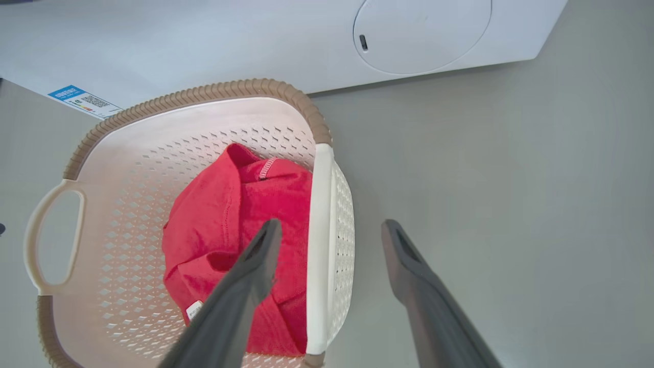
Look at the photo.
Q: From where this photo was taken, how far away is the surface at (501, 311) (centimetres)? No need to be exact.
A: 21 centimetres
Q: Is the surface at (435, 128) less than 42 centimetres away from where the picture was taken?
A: Yep
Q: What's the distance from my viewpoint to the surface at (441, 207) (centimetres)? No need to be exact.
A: 24 centimetres
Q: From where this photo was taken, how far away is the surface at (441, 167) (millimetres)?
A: 250 millimetres
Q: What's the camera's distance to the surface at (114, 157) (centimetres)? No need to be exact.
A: 23 centimetres
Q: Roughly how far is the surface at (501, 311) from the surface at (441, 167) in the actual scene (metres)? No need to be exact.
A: 0.14 metres
